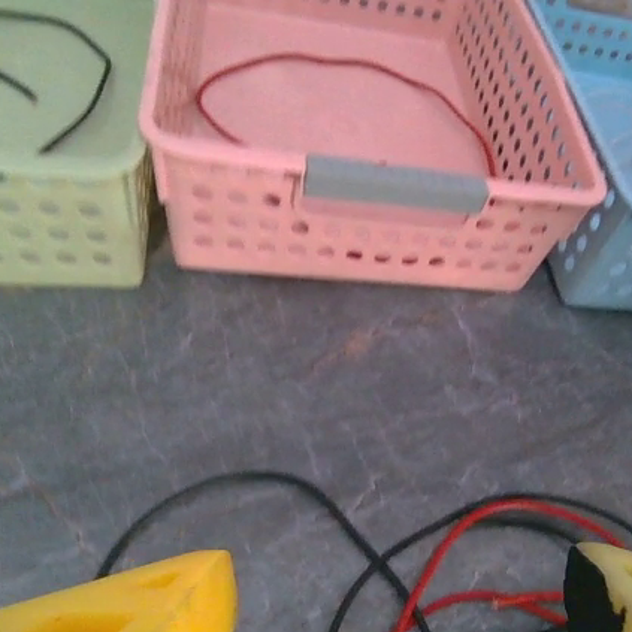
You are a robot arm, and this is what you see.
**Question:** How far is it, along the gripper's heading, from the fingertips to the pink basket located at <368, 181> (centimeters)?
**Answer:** 18 centimeters

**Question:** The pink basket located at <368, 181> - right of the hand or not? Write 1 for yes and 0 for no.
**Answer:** 0

